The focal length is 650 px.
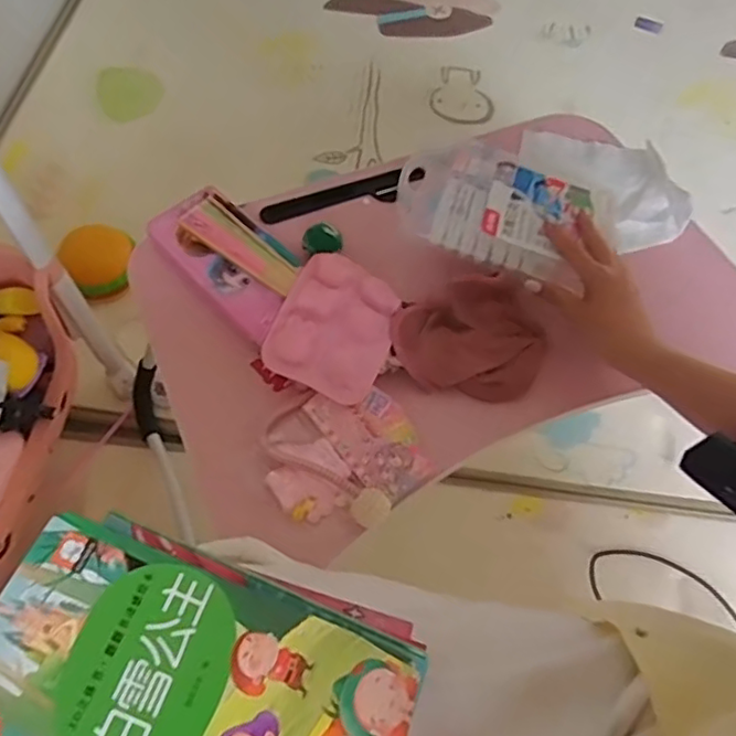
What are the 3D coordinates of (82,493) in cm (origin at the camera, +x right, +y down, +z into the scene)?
(-36.3, 15.9, 81.6)

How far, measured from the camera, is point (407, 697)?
1.046ft

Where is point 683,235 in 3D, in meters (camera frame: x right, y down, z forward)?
(0.328, -0.139, 0.687)

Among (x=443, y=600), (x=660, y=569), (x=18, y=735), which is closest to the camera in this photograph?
(x=18, y=735)

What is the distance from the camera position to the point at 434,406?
1.936ft

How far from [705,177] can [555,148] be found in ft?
1.499

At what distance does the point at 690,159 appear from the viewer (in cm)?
109.7

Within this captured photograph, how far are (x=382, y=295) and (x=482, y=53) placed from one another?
84.4cm

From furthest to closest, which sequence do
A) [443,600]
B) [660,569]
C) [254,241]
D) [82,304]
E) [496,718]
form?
[660,569] → [82,304] → [254,241] → [443,600] → [496,718]

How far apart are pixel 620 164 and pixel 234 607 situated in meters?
0.648

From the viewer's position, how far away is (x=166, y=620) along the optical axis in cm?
30.7

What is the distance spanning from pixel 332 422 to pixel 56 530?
0.285m

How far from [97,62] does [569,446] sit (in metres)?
1.072

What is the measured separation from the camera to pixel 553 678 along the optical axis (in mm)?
393

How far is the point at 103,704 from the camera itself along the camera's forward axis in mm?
284

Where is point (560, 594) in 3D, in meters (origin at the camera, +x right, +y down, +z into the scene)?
(0.223, 0.263, 0.791)

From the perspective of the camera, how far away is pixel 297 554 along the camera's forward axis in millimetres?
535

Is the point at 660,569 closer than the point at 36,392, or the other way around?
the point at 36,392

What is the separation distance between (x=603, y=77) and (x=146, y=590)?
1.259 m

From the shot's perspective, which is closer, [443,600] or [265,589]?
[265,589]

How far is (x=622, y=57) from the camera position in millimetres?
1267

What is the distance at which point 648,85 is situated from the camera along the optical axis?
121.8 centimetres

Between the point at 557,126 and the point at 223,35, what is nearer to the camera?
the point at 557,126
